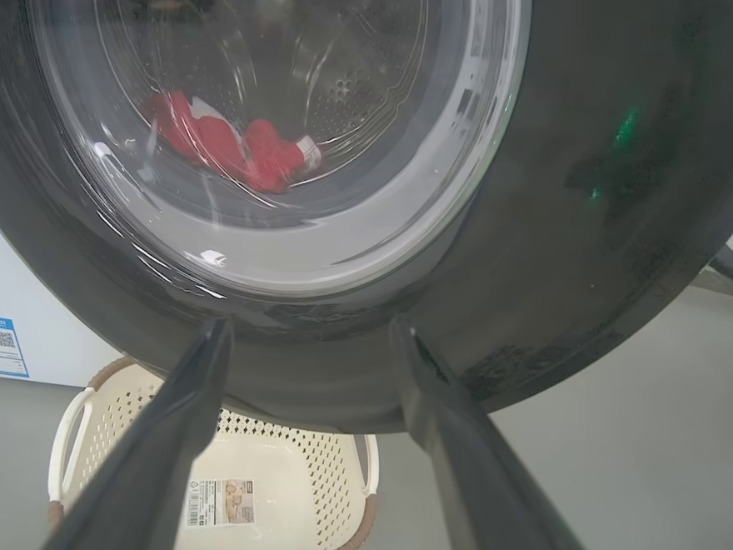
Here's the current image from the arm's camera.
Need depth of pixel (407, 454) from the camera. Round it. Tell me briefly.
Maybe 0.63 metres.

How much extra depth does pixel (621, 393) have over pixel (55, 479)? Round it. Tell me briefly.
Approximately 0.66 metres.

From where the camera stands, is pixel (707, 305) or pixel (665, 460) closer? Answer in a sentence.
Pixel (665, 460) is nearer.

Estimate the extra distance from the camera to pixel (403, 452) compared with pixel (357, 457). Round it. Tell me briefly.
0.18 metres more distance.

